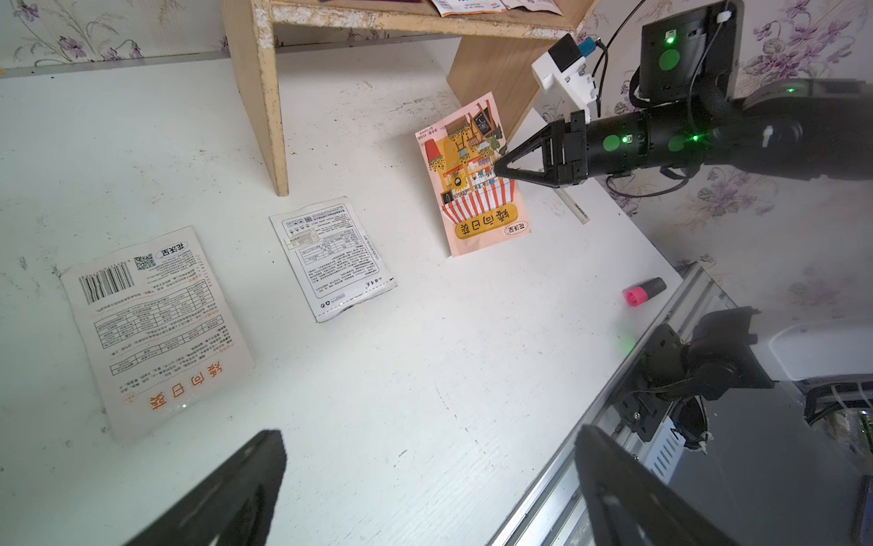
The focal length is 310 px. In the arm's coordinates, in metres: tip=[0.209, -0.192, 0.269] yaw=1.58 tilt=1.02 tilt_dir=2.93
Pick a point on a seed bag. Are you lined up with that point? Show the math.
Seed bag: at (471, 188)
Going straight down, the gripper lands at: (346, 450)
Error right in the picture ≈ 0.115 m
Error up in the picture ≈ 0.277 m
Picture right, in the arm's axes = (cos(yaw), sin(yaw)) = (cos(1.58), sin(1.58)) = (-0.009, 1.000)
Picture up, in the arm's axes = (-sin(yaw), cos(yaw)) = (-1.000, -0.009)
Move = error right * picture right + error up * picture up = 0.115 * (-0.009, 1.000) + 0.277 * (-1.000, -0.009) = (-0.278, 0.113) m
Target = tip + move = (0.209, -0.192) + (-0.278, 0.113) = (-0.069, -0.079) m
Distance to move = sqrt((-0.278)^2 + 0.113^2) = 0.300 m
Lined up (within 0.02 m)? 0.300 >= 0.02, so no
